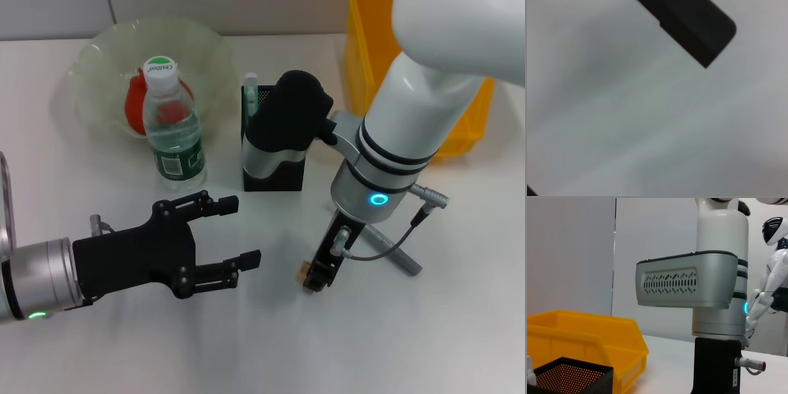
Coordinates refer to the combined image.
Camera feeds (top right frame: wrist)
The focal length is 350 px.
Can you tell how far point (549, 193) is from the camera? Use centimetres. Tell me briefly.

The z-distance from the camera to point (549, 193) is 19.8 cm.

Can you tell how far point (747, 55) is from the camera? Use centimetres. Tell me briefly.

The z-distance from the camera to point (747, 55) is 19.9 cm.

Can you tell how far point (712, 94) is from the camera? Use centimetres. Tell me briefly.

The z-distance from the camera to point (712, 94) is 19.7 cm.

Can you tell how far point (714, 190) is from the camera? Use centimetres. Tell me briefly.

The z-distance from the camera to point (714, 190) is 18.8 cm.

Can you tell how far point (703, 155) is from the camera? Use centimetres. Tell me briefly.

The z-distance from the camera to point (703, 155) is 19.2 cm.

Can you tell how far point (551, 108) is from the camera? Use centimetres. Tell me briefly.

The z-distance from the camera to point (551, 108) is 20.6 cm.

